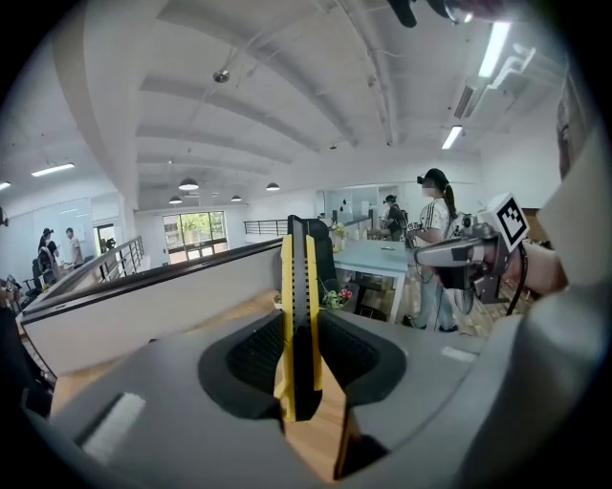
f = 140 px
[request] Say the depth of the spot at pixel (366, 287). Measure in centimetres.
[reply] 105.0
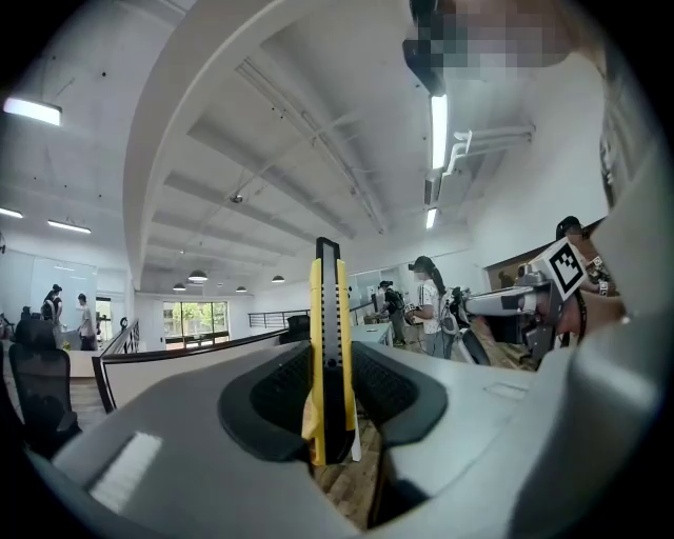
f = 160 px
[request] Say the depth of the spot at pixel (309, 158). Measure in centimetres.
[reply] 250.6
